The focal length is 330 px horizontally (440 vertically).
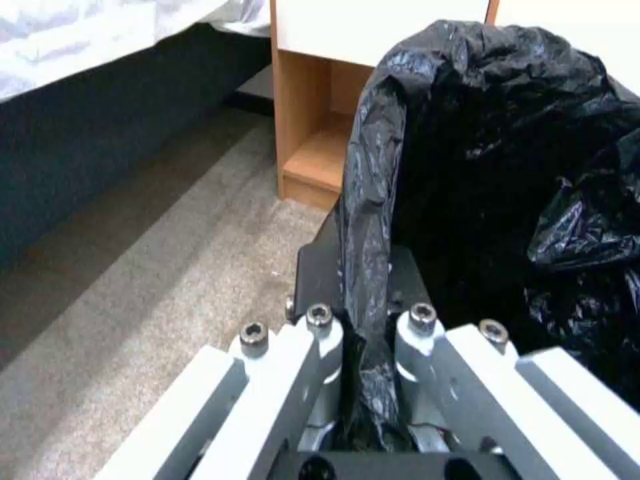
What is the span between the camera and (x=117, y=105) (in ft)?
1.57

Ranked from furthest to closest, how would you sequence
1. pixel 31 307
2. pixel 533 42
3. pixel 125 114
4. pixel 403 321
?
1. pixel 31 307
2. pixel 125 114
3. pixel 533 42
4. pixel 403 321

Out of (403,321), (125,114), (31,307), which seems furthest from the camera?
(31,307)

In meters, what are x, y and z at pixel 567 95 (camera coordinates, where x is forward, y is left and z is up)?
(0.156, -0.120, 0.052)

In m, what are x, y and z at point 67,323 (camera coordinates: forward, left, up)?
(0.575, 0.451, -0.114)

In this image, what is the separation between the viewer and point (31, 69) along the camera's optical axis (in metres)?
0.34

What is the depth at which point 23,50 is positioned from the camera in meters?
0.32

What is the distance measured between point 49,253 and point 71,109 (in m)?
0.39

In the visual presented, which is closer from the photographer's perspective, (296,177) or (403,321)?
(403,321)

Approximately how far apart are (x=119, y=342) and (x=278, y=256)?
310 mm

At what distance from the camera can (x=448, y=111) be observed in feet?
0.49

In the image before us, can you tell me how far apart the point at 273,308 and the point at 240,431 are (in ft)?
1.81

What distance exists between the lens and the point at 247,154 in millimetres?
957

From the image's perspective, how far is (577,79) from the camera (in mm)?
154

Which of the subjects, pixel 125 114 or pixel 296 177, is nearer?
pixel 125 114

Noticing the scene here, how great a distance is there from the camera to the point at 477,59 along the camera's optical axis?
146 mm

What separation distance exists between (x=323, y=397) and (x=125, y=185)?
92.5 centimetres

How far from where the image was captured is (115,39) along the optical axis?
39.9cm

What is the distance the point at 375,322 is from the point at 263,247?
630 millimetres

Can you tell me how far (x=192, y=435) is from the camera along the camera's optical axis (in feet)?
0.22

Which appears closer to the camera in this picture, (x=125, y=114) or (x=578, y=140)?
(x=578, y=140)

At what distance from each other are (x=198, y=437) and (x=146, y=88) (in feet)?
1.84

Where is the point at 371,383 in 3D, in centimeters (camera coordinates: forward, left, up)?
(9.0, -1.5, -3.0)
